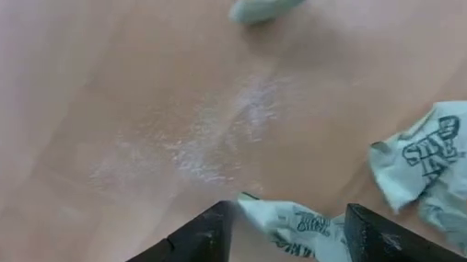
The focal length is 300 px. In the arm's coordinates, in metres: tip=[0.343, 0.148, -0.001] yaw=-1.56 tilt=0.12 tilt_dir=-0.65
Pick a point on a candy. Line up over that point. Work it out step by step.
Candy: at (334, 246)
Going straight down, the gripper lands at: (293, 219)
Offset right in the picture ≈ 0.014 m
Offset up in the picture ≈ -0.007 m
Picture right, in the arm's axes = (cos(yaw), sin(yaw)) = (cos(-1.56), sin(-1.56)) = (0.011, -1.000)
Picture up, in the arm's axes = (-sin(yaw), cos(yaw)) = (1.000, 0.011)
Move = offset right * picture right + offset up * picture up = 0.014 * (0.011, -1.000) + (-0.007) * (1.000, 0.011) = (-0.007, -0.014) m
Goal = tip + move = (0.343, 0.148) + (-0.007, -0.014) = (0.336, 0.134) m
Length of the move = sqrt((-0.007)^2 + (-0.014)^2) = 0.016 m
Lined up to begin with (within 0.02 m)? 0.016 < 0.02, so yes
